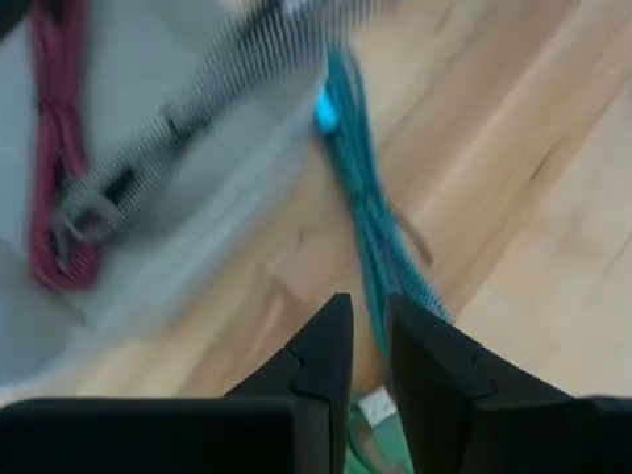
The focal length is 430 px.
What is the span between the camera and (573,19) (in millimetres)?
220

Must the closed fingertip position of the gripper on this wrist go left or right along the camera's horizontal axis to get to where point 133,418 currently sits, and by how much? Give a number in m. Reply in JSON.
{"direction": "left", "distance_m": 0.029}

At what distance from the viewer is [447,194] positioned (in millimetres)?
202

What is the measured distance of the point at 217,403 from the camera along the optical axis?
3.6 cm

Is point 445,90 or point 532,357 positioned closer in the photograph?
point 532,357

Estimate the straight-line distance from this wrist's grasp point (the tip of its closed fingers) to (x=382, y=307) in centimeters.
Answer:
8.2

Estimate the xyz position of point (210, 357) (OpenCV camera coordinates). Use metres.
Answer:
(-0.046, 0.053, 0.187)

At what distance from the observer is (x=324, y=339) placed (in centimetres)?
7.8

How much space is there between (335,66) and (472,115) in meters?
0.072

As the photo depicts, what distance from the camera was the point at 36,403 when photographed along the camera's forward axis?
0.119 ft

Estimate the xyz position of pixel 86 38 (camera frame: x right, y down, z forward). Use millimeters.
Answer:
(-109, -94, 206)

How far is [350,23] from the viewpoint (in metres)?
0.215

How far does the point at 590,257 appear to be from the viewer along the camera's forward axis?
0.648 feet

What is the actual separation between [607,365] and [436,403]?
0.553ft

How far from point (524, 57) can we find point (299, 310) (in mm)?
172

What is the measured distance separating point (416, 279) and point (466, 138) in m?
0.075

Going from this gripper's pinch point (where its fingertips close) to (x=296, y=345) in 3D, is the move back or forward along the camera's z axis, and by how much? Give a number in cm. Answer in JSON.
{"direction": "back", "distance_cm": 3.4}

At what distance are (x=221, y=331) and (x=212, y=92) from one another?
101mm

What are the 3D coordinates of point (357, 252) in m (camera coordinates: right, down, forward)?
(0.019, 0.007, 0.196)

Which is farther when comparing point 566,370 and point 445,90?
point 445,90

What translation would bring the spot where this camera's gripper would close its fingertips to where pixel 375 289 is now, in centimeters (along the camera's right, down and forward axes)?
(1.3, 0.3, 8.2)

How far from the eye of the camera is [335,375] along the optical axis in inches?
2.56

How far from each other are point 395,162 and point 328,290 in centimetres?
6.9

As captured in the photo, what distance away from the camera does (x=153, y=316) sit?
18.9cm
